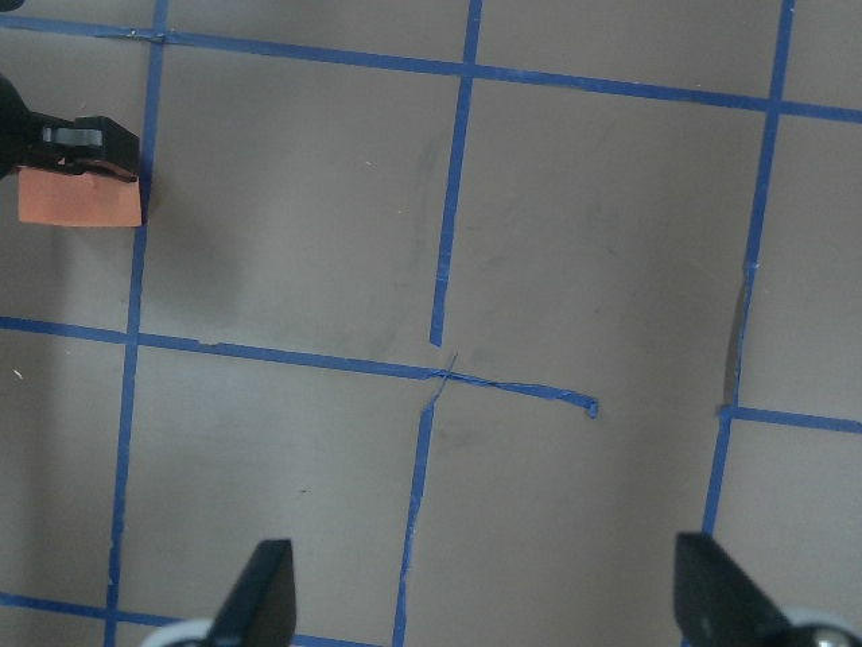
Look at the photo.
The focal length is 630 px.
- Left of the end effector or right of it, where's the orange block?
[A] left
[B] right
- [A] left
- With 0.2m more along my pointing direction, would I still be short of the orange block?
[A] Yes
[B] No
- [A] Yes
- For alignment with the orange block, how much vertical motion in the tool frame does the gripper need?
[A] 0.119m up
[B] 0.119m down
- [A] 0.119m up
